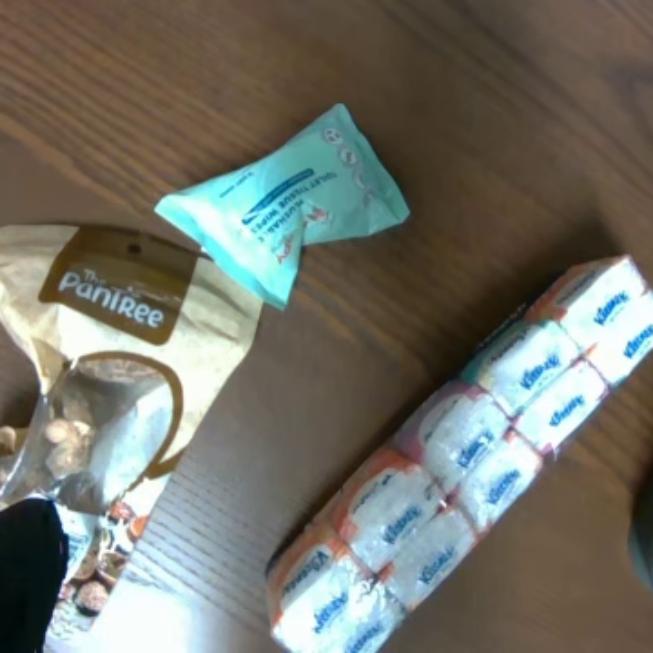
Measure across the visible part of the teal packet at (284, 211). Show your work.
Real size ≈ 11.5 cm
Opposite edges: (214, 258), (373, 153)
Apparent size = √((373 - 214)² + (258 - 153)²) = 191 px
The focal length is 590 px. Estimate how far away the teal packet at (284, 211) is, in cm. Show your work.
Distance from the camera = focal length × real size / apparent size = 590 × 11.5 / 191 = 35.5 cm
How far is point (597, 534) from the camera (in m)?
0.391
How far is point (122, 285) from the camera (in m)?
0.315
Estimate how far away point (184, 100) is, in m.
0.360
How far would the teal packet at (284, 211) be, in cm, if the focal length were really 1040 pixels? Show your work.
Distance from the camera = focal length × real size / apparent size = 1040 × 11.5 / 191 = 62.6 cm
